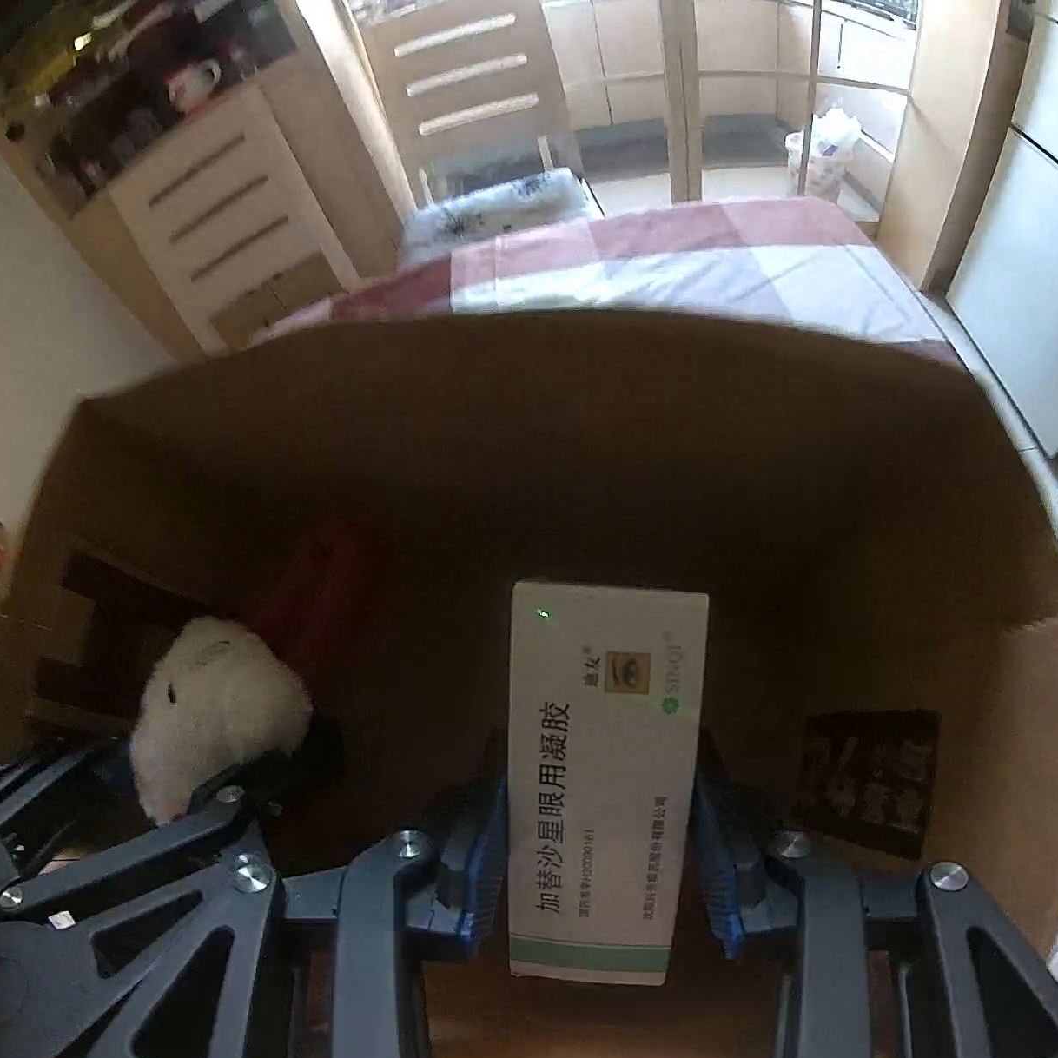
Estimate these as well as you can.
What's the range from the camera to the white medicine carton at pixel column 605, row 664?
9.8 centimetres
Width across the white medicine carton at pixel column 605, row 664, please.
3.6 centimetres
